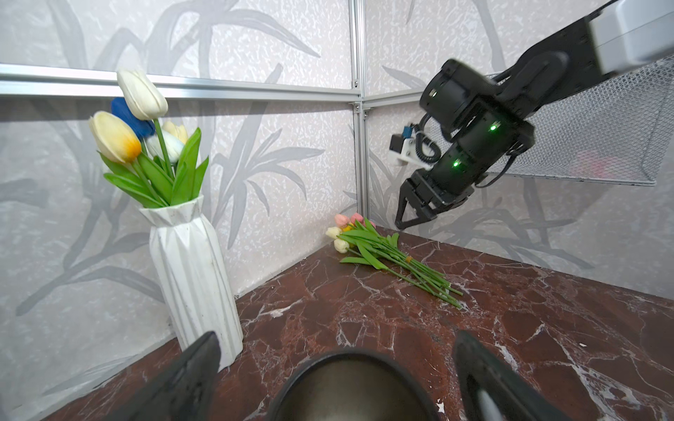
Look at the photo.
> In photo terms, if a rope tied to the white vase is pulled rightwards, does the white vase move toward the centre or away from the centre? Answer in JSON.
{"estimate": "toward the centre"}
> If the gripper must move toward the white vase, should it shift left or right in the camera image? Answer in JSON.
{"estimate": "left"}
